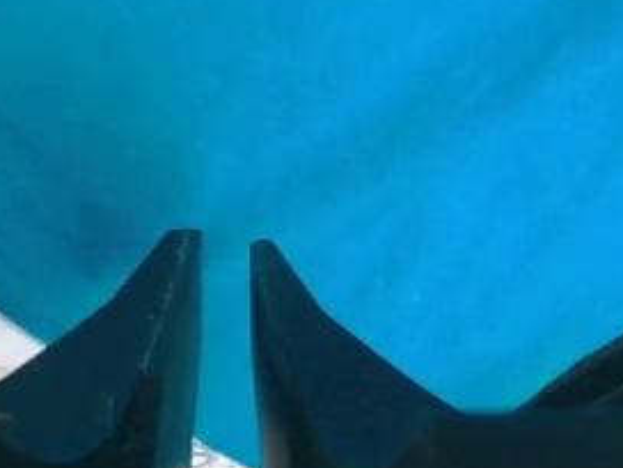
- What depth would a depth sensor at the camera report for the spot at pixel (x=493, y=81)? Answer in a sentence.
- The spot at pixel (x=493, y=81) lies at roughly 7.1 inches from the camera.
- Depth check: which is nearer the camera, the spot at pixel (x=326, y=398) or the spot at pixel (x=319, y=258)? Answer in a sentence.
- Of the spot at pixel (x=319, y=258) and the spot at pixel (x=326, y=398), the one nearer the lens is the spot at pixel (x=326, y=398).
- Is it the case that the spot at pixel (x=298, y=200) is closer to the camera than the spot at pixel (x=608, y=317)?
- yep
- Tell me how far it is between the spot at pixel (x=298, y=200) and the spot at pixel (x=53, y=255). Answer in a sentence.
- The distance separating the spot at pixel (x=298, y=200) and the spot at pixel (x=53, y=255) is roughly 2.0 inches.
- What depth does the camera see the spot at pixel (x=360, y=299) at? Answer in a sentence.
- The distance between the camera and the spot at pixel (x=360, y=299) comes out to 8.2 inches.
